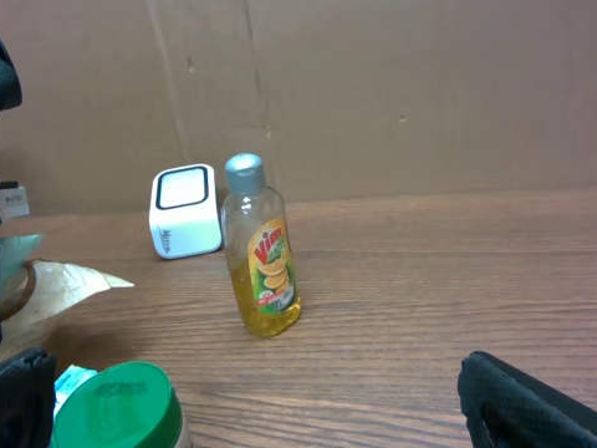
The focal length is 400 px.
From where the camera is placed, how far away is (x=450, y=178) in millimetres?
587

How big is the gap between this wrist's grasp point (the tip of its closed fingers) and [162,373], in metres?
0.163

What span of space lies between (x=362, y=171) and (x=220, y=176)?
225 millimetres

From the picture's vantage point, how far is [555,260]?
0.425m

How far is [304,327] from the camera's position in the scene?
0.376 meters

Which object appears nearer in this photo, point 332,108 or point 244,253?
point 244,253

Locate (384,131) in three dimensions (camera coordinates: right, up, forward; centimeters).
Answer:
(11.9, 12.9, 57.2)

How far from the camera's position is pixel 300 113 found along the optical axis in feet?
1.905

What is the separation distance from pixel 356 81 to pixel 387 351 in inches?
14.31

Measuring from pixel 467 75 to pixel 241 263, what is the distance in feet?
1.268

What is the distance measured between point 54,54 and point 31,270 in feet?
1.502

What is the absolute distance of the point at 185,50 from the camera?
1.859 feet

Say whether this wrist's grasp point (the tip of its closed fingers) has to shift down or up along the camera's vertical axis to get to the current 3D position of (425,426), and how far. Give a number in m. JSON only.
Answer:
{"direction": "down", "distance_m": 0.101}

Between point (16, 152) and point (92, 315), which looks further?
point (16, 152)

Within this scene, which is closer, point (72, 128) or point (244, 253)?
point (244, 253)

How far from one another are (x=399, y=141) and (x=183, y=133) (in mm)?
328

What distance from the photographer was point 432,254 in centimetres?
46.1

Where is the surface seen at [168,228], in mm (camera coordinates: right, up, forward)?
(-167, -6, 506)

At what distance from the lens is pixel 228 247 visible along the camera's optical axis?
34.9cm

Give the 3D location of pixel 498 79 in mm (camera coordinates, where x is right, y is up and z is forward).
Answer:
(248, 181, 520)

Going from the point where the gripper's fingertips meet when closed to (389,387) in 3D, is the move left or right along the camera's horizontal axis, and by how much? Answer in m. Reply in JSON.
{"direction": "right", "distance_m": 0.076}

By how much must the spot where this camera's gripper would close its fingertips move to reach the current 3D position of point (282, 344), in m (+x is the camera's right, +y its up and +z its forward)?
(-0.007, -0.073, 0.266)

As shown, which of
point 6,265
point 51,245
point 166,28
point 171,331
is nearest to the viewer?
point 6,265

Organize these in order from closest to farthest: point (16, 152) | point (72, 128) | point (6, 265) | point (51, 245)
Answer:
1. point (6, 265)
2. point (51, 245)
3. point (72, 128)
4. point (16, 152)

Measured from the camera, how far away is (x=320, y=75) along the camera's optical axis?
0.553 meters

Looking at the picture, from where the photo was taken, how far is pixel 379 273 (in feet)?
1.446

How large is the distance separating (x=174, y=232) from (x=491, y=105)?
43.9cm
